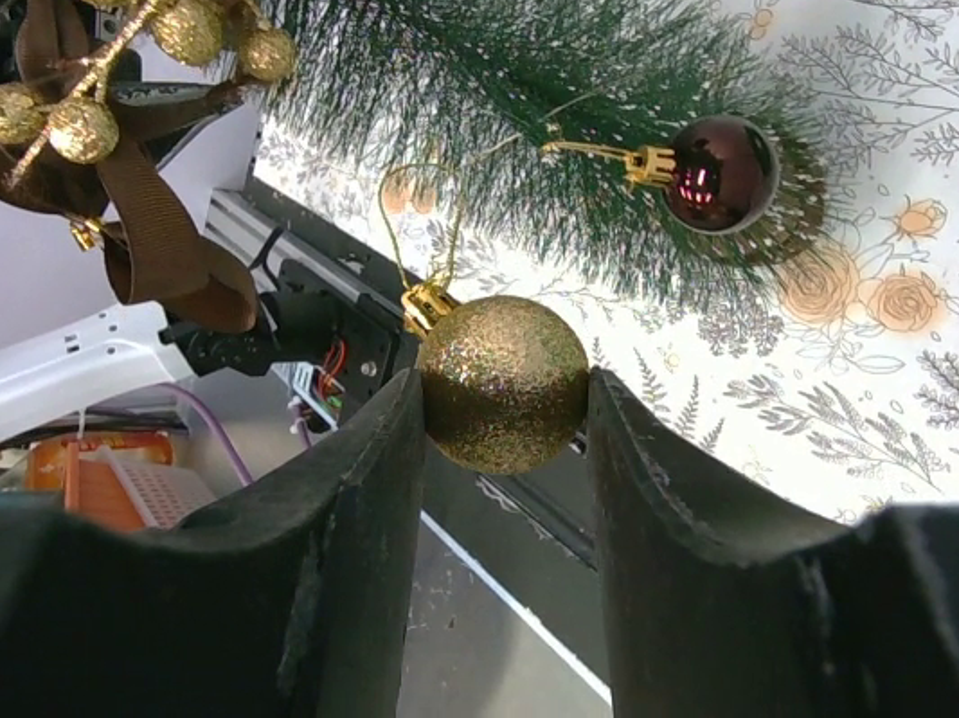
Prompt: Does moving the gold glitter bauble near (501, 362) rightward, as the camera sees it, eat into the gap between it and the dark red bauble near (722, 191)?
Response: yes

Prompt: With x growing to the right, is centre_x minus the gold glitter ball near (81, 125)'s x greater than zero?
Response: yes

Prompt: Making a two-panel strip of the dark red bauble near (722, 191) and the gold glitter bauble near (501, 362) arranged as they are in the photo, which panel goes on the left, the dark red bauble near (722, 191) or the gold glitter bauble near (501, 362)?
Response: the gold glitter bauble

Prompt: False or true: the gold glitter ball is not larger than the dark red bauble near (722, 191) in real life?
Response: true

